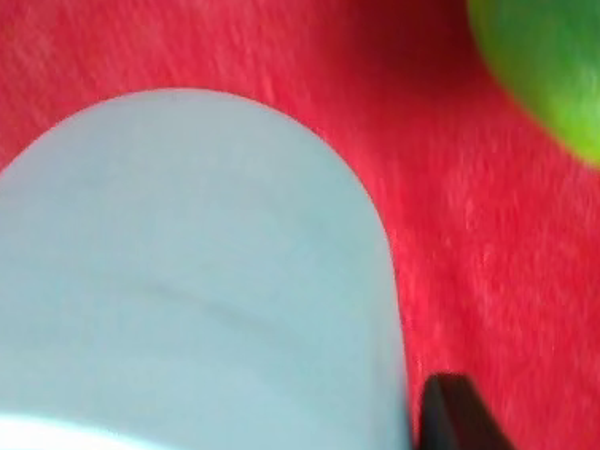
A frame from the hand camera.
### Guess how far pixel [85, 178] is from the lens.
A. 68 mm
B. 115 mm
B

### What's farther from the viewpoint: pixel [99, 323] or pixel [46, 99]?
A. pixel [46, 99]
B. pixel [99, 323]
A

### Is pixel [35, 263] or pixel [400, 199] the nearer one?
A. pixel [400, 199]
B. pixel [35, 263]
B

